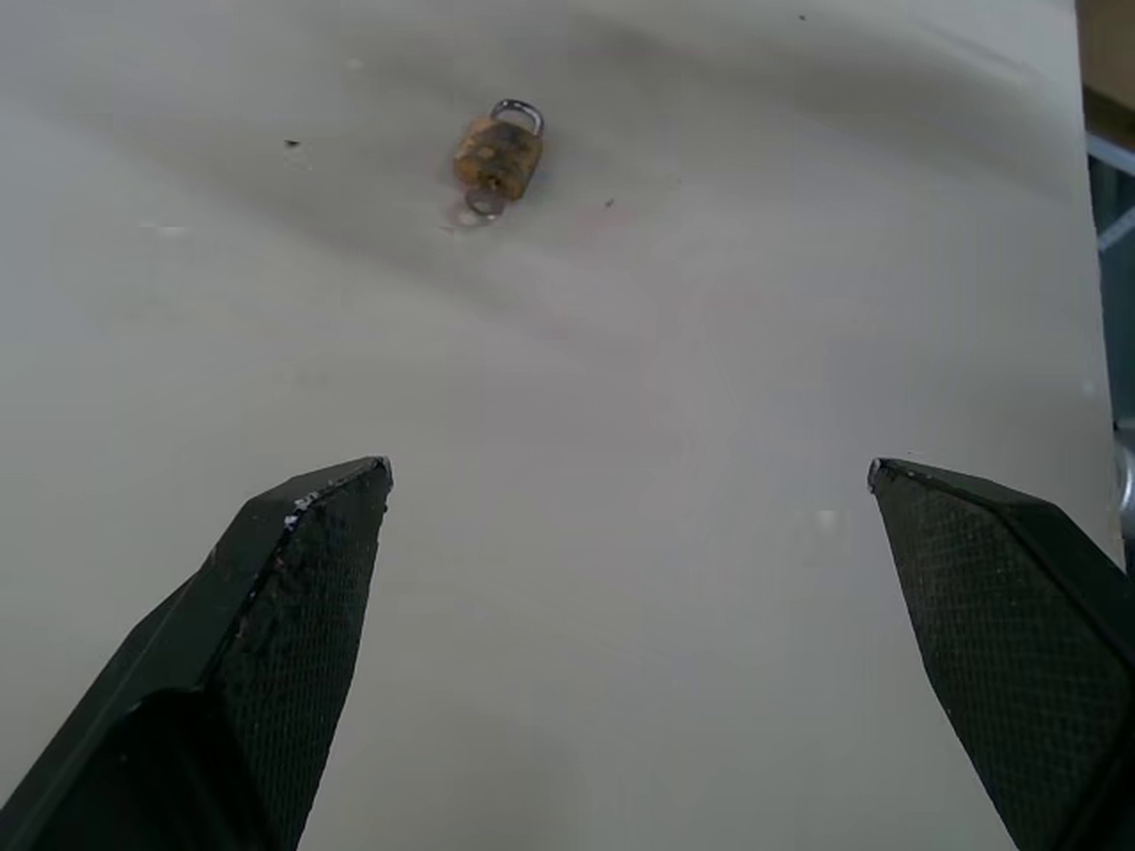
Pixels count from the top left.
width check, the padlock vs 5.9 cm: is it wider No
